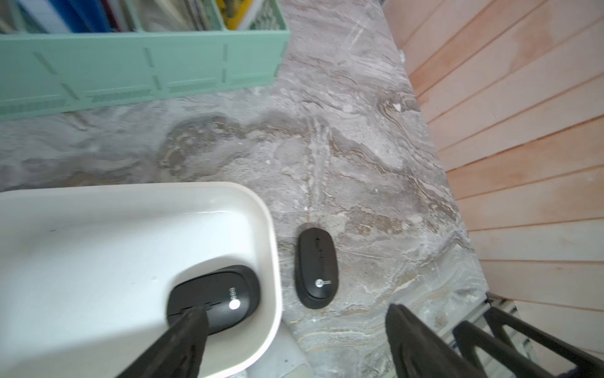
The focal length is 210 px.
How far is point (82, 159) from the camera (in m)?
0.23
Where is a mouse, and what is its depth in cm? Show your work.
Position in the image: (317, 281)
Endpoints: (294, 268), (338, 268)
Apparent size = 338 − 294 = 44 px
Real size ≈ 5.9 cm
Depth = focal length × real size / apparent size = 210 × 5.9 / 44 = 28.2 cm
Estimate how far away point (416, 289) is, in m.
0.36
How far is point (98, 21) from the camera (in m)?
0.20
